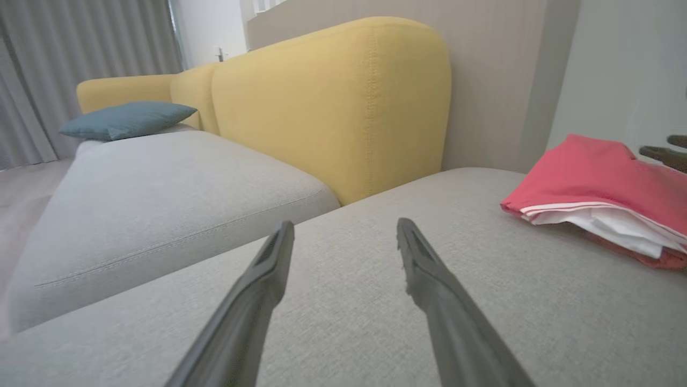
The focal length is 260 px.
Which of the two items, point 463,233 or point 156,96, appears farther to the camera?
point 156,96

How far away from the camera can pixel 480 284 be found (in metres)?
0.22

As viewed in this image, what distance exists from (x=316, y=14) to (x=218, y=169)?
770mm

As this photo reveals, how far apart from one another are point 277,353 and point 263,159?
65.0cm

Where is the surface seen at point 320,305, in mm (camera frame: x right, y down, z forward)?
(-18, 80, 210)

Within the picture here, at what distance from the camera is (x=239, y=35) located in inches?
62.46

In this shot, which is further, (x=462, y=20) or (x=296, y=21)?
(x=296, y=21)

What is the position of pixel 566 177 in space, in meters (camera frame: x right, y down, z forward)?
(0.254, -0.032, 0.291)

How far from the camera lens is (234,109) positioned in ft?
3.56

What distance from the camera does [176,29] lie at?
2708 mm

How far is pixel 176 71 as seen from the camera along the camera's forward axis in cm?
292.4

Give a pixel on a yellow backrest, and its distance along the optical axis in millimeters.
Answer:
(332, 101), 579 millimeters

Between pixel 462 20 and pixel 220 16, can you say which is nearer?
pixel 462 20

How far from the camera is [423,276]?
0.08 metres

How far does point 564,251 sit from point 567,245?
1.4 cm

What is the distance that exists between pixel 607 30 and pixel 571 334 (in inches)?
30.98

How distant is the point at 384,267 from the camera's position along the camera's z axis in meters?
0.25

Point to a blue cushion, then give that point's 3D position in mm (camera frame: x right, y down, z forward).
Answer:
(126, 117), at (-1034, -417, 1212)

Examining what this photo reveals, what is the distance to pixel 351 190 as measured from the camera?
625 mm
